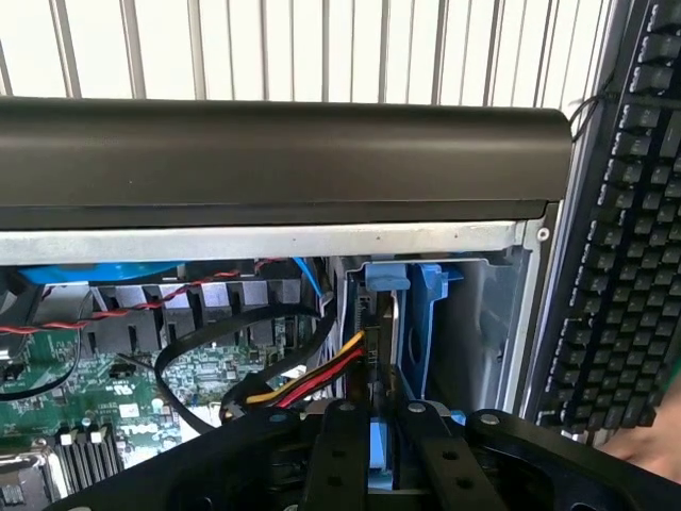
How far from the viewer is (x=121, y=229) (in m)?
0.132

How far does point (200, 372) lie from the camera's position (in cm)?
32.1

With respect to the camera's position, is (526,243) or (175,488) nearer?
(175,488)

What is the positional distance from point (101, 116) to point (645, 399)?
472mm

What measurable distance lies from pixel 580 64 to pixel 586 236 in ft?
0.426

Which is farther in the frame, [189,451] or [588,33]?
[588,33]

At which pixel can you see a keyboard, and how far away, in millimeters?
(628, 212), 314 millimeters

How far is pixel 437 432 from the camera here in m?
0.093

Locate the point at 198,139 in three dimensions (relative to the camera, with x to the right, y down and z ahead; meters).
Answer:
(-0.043, -0.036, 0.126)

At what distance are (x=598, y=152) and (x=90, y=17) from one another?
1.200ft

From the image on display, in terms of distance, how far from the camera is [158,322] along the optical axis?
22.4 centimetres

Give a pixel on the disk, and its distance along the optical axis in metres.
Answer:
(411,319), 0.225 metres

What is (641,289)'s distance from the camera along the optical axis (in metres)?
0.338

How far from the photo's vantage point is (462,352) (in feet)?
0.733

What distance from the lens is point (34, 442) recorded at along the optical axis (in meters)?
0.320

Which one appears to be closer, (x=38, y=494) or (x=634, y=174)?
(x=634, y=174)

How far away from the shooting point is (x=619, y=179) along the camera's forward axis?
0.301 m

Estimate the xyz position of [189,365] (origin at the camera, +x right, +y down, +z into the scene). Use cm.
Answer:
(-11.4, 8.0, 31.8)

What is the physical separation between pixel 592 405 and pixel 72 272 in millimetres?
416
